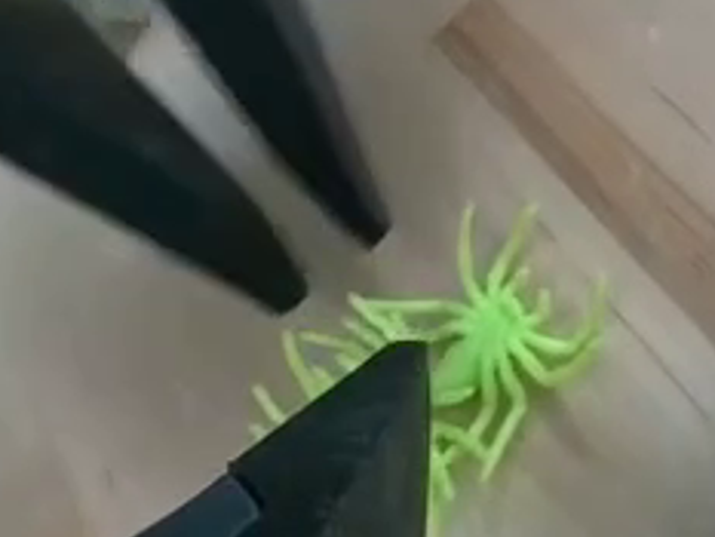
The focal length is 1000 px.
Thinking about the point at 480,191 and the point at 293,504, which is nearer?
the point at 293,504

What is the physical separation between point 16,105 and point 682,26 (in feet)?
0.267

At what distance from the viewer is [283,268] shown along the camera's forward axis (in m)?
0.128

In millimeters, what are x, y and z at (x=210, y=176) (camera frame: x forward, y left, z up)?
(126, 17, 11)

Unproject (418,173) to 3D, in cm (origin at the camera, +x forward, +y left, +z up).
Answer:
(14.3, -0.9, 1.4)

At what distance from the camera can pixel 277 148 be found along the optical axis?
0.393ft

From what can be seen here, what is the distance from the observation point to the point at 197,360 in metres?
0.156

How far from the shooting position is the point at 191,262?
12.6 cm

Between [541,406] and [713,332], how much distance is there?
0.076 feet

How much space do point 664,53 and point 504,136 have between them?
0.96 inches

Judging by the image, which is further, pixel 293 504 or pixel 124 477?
pixel 124 477

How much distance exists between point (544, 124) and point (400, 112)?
0.024 meters

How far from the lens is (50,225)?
18.5 centimetres

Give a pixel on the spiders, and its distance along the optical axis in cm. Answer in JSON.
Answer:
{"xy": [474, 336], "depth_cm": 12.9}

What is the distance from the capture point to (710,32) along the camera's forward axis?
12.2 cm

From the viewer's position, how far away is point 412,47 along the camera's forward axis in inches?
5.90

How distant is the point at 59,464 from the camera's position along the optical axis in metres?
0.167

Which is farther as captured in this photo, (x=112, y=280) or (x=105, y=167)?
(x=112, y=280)
